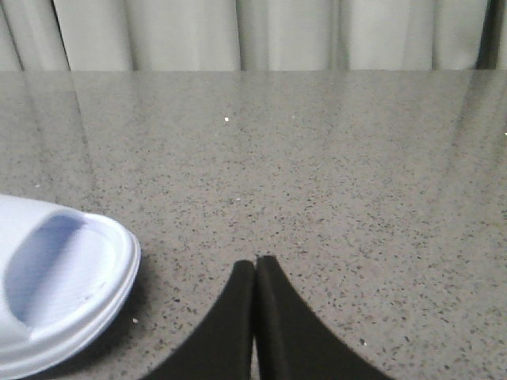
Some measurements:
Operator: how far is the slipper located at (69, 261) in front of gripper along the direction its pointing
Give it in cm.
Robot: 7.8
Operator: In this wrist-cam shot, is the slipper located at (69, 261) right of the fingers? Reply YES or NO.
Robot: NO
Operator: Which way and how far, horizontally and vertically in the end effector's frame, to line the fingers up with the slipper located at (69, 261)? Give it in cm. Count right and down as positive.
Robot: -9.6, 3.9
